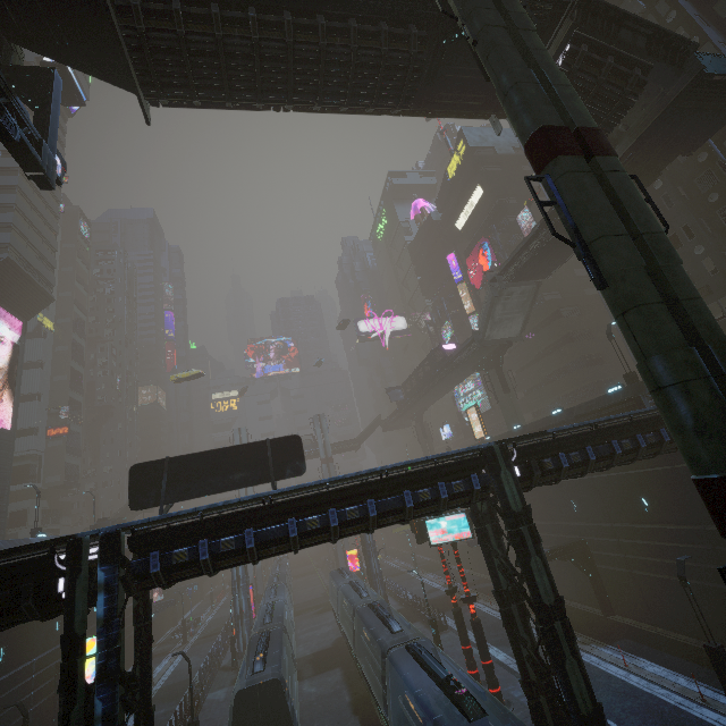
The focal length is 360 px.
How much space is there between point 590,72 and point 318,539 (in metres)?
23.4

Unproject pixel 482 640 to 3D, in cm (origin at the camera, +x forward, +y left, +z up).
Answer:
(1922, -634, -1468)

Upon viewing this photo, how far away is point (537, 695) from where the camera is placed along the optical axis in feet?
44.0

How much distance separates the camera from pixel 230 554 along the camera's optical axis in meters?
11.4

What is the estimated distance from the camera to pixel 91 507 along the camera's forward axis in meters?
77.6

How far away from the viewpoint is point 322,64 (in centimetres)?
1482

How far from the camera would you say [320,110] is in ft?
61.2

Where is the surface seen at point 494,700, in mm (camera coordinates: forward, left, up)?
(18406, -6644, -17112)

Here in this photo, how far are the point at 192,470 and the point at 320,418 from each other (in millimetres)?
50581

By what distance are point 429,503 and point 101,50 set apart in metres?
21.8

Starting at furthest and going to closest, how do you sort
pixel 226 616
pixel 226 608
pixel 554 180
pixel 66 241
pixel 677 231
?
pixel 66 241 → pixel 226 608 → pixel 226 616 → pixel 677 231 → pixel 554 180

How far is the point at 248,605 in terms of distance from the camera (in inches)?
1453

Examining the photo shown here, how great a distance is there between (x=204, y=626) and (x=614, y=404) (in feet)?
184

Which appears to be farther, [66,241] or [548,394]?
[66,241]

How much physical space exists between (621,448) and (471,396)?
44.7 m

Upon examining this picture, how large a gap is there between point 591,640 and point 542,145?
1109 inches

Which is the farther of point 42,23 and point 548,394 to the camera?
point 548,394

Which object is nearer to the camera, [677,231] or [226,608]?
[677,231]

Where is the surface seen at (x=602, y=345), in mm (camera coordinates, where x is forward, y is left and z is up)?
(39938, -26396, 1934)

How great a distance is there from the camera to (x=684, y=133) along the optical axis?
67.5ft

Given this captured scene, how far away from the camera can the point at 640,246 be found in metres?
8.70

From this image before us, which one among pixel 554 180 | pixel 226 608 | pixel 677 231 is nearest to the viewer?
pixel 554 180

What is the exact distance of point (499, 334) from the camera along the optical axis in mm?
37719
